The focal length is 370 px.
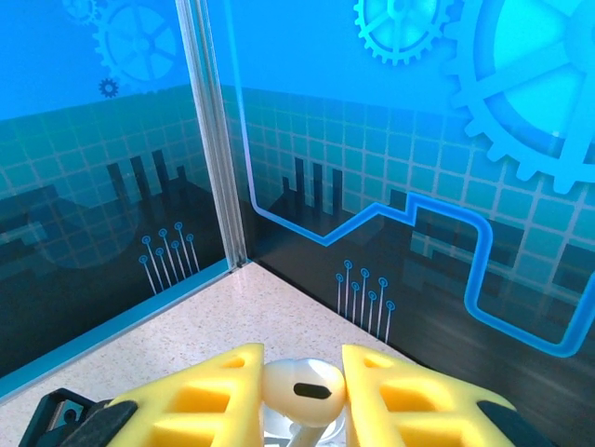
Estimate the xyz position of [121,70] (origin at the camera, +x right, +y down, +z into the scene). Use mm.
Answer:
(-303, -267, 615)

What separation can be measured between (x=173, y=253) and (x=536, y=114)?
705 millimetres

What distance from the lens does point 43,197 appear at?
0.597 metres

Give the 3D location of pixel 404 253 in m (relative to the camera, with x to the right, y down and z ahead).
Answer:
(0.158, 0.039, 0.542)

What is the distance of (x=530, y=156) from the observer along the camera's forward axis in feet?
1.225

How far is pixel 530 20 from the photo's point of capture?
329mm

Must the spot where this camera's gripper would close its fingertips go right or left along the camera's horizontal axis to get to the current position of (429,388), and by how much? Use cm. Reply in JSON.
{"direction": "right", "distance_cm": 2.4}

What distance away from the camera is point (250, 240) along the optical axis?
869 mm

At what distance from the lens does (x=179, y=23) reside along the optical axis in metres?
0.653

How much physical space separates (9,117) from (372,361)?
2.176 feet

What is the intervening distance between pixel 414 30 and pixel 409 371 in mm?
432

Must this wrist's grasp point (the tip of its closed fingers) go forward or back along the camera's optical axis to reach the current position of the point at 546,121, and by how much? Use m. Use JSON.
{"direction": "forward", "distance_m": 0.258}

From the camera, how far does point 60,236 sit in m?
0.635

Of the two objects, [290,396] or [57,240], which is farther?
[57,240]

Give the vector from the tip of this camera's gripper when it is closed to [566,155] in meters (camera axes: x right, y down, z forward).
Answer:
(0.259, -0.105, 0.256)

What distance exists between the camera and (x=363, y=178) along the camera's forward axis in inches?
21.49

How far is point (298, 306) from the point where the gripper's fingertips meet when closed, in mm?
657

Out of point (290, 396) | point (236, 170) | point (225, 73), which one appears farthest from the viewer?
point (236, 170)

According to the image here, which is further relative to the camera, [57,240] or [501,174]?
[57,240]

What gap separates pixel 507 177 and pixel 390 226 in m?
0.182

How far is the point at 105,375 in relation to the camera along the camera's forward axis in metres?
0.619

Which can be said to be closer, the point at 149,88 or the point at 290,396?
the point at 290,396

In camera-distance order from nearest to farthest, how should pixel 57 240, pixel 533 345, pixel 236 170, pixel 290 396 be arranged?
1. pixel 290 396
2. pixel 533 345
3. pixel 57 240
4. pixel 236 170

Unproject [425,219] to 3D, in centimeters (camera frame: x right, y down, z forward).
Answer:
(17.2, -1.1, 49.4)

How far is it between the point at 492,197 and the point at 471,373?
278mm

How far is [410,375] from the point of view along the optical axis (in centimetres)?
7.2

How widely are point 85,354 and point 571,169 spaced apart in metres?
0.787
